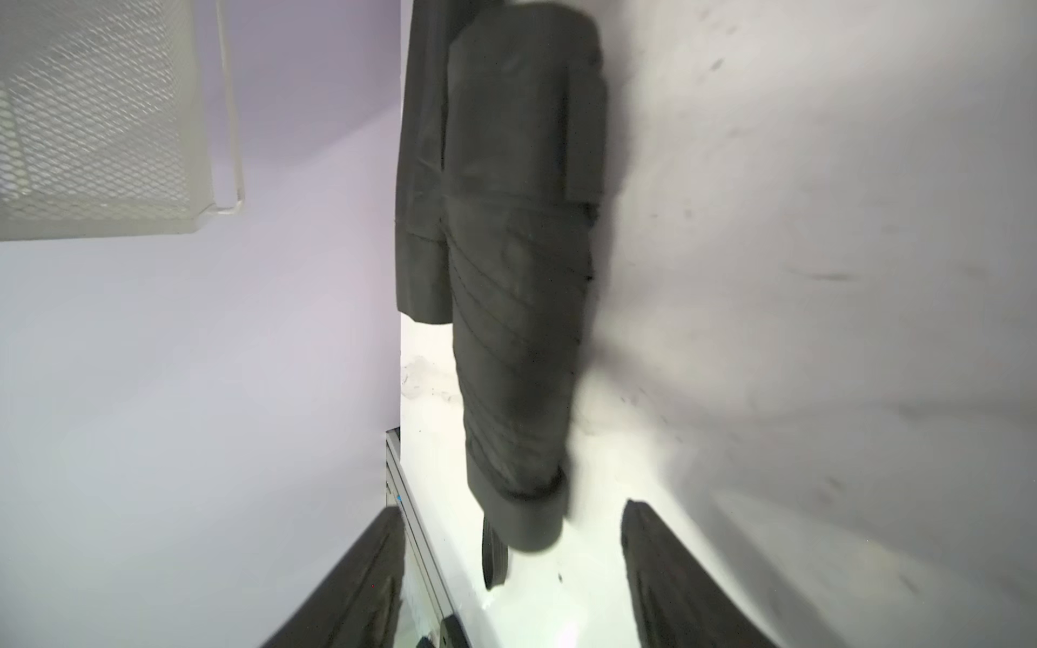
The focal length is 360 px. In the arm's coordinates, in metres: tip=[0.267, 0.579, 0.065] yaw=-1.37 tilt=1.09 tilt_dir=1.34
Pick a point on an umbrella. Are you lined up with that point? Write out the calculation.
Umbrella: pixel (517, 336)
Where the gripper would land if lowered straight down: (626, 485)
Offset right in the picture ≈ -0.020 m
Offset up in the picture ≈ 0.044 m
Picture right, in the arm's axes = (cos(yaw), sin(yaw)) = (cos(-1.37), sin(-1.37)) = (0.199, -0.980)
Picture up, in the arm's axes = (-sin(yaw), cos(yaw)) = (0.980, 0.199)
Move = offset right × picture right + offset up × picture up = -0.020 × (0.199, -0.980) + 0.044 × (0.980, 0.199) = (0.039, 0.028) m
Target = tip + move = (0.267, 0.579) + (0.039, 0.028) = (0.306, 0.607) m
Length of the move = √(0.039² + 0.028²) = 0.048 m
Lined up (within 0.02 m)? 0.048 ≥ 0.02, so no
